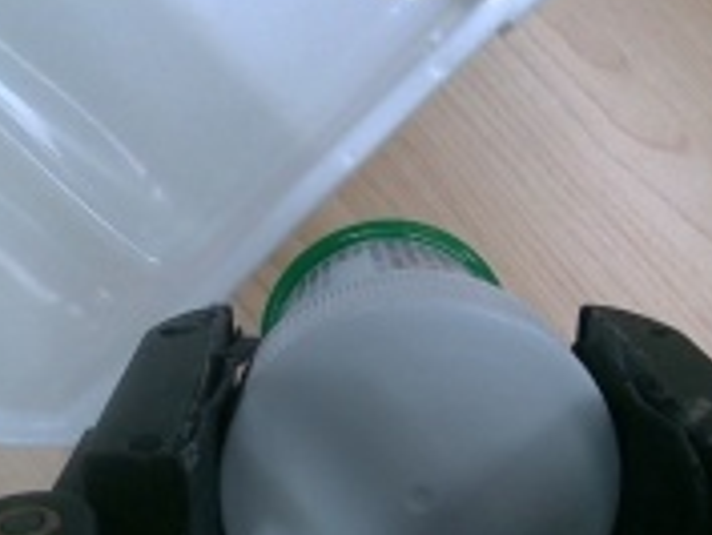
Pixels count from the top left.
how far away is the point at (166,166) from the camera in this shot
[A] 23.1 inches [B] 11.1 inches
B
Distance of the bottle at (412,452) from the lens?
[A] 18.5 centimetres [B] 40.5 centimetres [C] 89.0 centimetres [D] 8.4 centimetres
D
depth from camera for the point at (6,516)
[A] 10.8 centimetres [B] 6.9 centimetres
B
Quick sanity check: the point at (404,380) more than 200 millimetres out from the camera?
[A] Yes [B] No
B
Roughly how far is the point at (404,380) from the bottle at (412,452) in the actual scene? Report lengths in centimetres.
0.7 centimetres
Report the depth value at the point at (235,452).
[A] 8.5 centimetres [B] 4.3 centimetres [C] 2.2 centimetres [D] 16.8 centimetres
A
